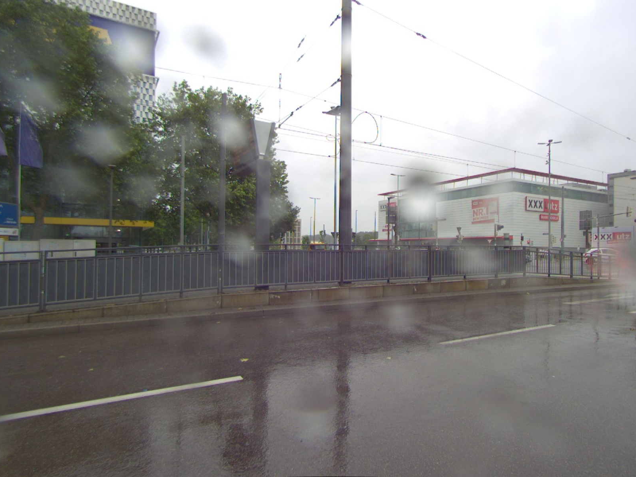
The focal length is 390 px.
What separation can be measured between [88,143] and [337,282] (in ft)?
92.9

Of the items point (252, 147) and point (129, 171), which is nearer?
point (252, 147)

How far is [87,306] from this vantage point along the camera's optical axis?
669cm

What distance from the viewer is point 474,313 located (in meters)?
11.4

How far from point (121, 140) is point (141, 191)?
12.6 ft

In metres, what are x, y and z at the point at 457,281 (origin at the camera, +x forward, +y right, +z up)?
(10.95, 3.98, -1.18)

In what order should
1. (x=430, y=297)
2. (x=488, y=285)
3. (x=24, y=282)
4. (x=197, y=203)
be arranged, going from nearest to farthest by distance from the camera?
(x=24, y=282) < (x=430, y=297) < (x=488, y=285) < (x=197, y=203)

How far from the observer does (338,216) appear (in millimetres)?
9764

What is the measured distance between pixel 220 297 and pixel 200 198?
30.5 m

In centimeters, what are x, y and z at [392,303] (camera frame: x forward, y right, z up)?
(915, 175, -147)

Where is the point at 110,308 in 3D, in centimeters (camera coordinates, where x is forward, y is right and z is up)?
(686, -354, -115)

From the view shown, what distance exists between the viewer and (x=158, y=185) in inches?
1392

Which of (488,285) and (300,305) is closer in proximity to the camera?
(300,305)

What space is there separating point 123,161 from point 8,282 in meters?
28.2

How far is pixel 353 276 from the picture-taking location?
30.8ft

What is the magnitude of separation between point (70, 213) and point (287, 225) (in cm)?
2785

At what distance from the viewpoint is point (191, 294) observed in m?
7.54

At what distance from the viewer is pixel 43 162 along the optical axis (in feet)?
107

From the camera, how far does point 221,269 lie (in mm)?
7840

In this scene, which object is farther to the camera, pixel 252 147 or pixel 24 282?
pixel 252 147

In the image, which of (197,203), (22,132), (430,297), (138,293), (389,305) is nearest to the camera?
(138,293)

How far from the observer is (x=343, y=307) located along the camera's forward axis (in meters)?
8.45

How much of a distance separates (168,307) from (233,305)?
117 centimetres
